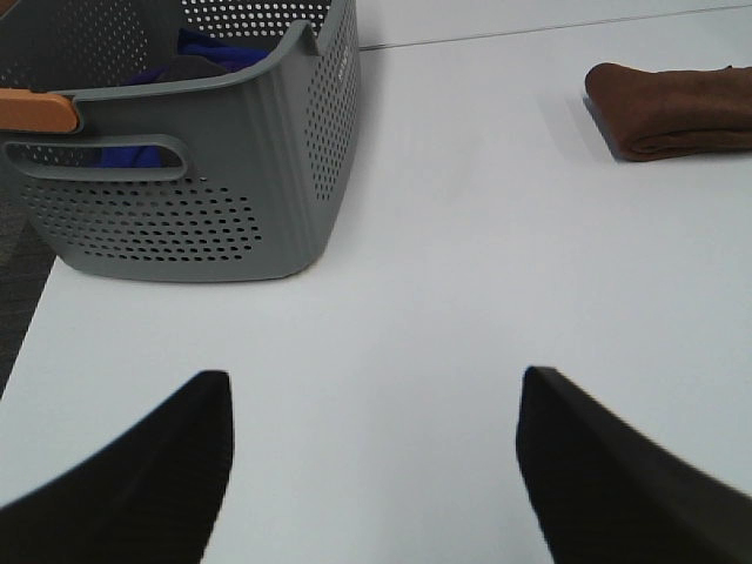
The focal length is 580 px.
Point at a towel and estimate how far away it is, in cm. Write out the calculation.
Location: (670, 112)
Endpoints: (667, 72), (667, 159)
Span in pixels = 159 − 72 = 87 px
Physical span ≈ 8.1 cm
Distance from the camera = focal length × physical span ÷ span in pixels = 580 × 8.1 ÷ 87 = 54.0 cm
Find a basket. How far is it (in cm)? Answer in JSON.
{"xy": [201, 176], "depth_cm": 37.5}
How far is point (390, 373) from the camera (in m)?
0.404
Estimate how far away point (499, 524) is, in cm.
33.4
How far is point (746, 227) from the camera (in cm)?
46.5
